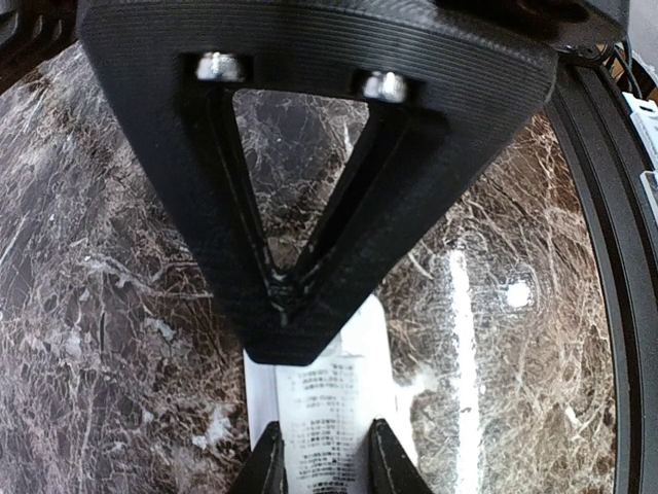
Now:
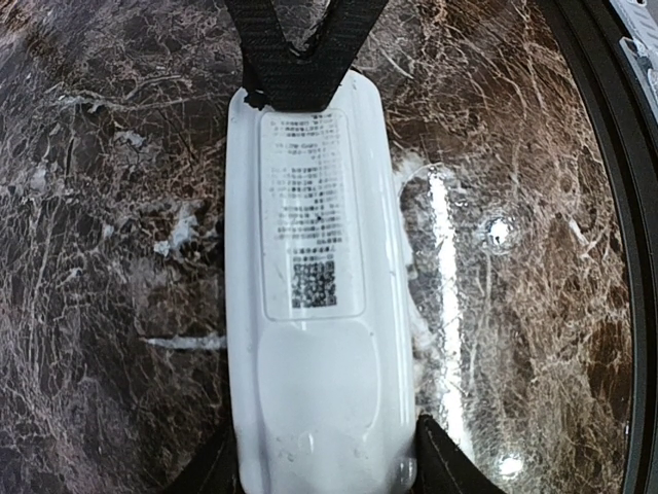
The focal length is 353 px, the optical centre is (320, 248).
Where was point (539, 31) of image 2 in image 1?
[561, 188]
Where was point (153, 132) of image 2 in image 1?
[183, 327]
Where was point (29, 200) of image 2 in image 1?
[66, 364]
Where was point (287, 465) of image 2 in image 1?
out of view
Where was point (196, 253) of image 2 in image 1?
[231, 451]
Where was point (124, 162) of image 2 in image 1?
[157, 353]
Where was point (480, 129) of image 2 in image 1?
[492, 330]
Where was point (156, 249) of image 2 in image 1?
[195, 442]
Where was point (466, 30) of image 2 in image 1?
[488, 205]
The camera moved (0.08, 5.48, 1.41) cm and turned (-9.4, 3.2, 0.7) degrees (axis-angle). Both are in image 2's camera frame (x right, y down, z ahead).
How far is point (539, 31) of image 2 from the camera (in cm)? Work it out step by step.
In image 1: (561, 188)
Lens distortion: too large to triangulate
Depth ≈ 13.1 cm
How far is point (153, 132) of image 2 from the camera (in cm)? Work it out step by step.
In image 1: (183, 327)
Lens distortion: too large to triangulate
Depth ≈ 11.9 cm
